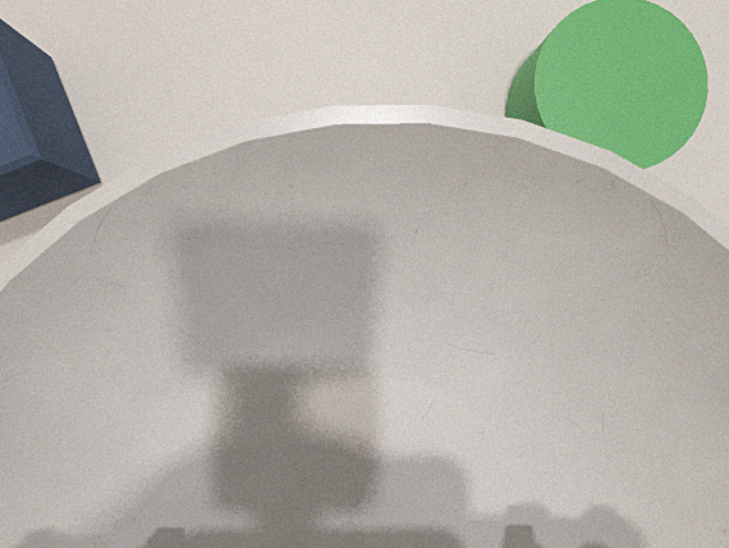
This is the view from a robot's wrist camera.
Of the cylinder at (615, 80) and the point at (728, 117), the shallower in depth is the cylinder at (615, 80).
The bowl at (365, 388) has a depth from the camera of 5.6 inches.
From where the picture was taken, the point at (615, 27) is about 5.0 inches away.
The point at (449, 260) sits 5.1 inches from the camera.
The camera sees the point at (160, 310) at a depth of 4.9 inches.
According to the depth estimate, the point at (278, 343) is 5.5 inches from the camera.
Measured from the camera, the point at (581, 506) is 5.7 inches away.
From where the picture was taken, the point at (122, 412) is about 5.1 inches away.
